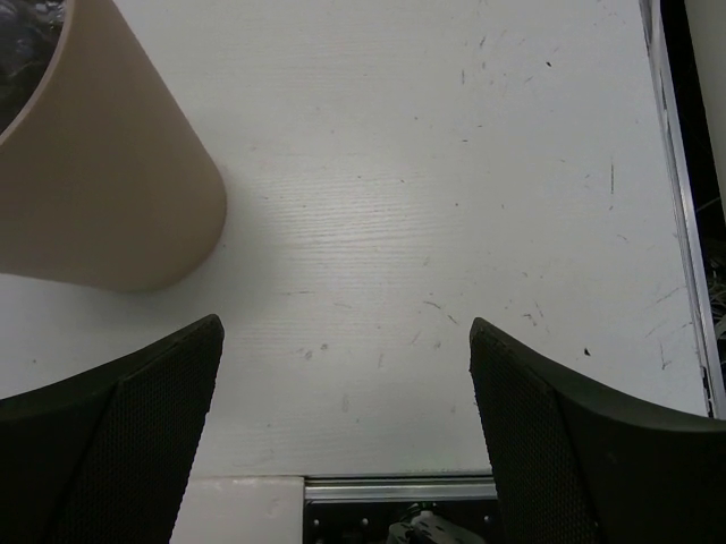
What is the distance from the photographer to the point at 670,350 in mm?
386

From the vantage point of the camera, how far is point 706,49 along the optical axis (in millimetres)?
469

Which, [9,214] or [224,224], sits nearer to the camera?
[9,214]

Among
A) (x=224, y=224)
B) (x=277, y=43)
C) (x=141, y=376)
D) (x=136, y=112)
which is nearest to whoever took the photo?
(x=141, y=376)

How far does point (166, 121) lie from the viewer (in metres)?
0.270

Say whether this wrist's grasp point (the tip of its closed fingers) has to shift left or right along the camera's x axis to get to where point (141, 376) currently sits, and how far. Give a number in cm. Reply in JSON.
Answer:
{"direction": "left", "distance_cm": 4.2}

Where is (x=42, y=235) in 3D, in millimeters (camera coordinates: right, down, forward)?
(-161, -22, 221)

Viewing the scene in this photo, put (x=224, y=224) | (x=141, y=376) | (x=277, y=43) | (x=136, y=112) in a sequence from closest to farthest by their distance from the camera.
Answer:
(x=141, y=376)
(x=136, y=112)
(x=224, y=224)
(x=277, y=43)

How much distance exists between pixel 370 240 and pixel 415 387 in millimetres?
135

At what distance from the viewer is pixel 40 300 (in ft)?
1.309

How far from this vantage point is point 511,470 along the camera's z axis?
106 millimetres

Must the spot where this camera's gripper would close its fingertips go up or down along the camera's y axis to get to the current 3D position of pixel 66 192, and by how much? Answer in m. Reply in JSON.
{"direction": "up", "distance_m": 0.058}

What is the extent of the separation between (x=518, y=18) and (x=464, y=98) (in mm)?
107

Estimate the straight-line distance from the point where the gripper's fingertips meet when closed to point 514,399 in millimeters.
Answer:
63

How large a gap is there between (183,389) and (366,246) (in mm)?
297

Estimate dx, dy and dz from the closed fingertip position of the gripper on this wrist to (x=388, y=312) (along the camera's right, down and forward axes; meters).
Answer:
(0.029, 0.013, 0.244)

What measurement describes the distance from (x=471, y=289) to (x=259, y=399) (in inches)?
8.22

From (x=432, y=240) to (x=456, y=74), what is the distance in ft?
0.566

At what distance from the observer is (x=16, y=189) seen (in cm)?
18.4

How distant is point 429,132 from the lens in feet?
1.392

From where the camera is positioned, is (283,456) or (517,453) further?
(283,456)

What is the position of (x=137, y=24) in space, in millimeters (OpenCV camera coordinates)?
(-231, -261, 450)

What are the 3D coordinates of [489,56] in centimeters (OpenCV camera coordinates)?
(12.6, -22.2, 43.9)

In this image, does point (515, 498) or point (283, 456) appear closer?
point (515, 498)

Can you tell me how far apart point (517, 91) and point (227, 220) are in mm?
306

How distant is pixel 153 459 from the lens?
102 mm

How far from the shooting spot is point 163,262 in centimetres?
34.6
